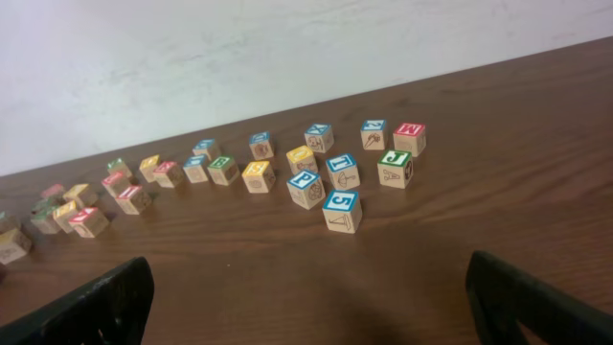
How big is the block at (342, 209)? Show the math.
Actual size ~ 4.0 cm
Endpoints: (342, 191), (342, 231)
Size in the image = 231 - 191 = 40 px
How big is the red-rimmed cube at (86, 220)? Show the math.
Actual size ~ 3.9 cm
Endpoints: (80, 211), (97, 234)
Size in the image = sqrt((97 - 80)**2 + (234 - 211)**2) = 29 px
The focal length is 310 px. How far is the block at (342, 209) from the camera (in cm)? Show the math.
Depth = focal length * actual size / size in the image = 310 * 4.0 / 40 = 31.0 cm
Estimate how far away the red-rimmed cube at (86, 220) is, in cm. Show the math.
Depth = focal length * actual size / size in the image = 310 * 3.9 / 29 = 41.7 cm
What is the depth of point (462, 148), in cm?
38.0
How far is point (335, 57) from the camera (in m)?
0.561
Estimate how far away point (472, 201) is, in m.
0.307
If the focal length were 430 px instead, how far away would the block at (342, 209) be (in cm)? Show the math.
Depth = focal length * actual size / size in the image = 430 * 4.0 / 40 = 43.0 cm
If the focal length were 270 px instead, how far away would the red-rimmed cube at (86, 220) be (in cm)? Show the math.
Depth = focal length * actual size / size in the image = 270 * 3.9 / 29 = 36.3 cm
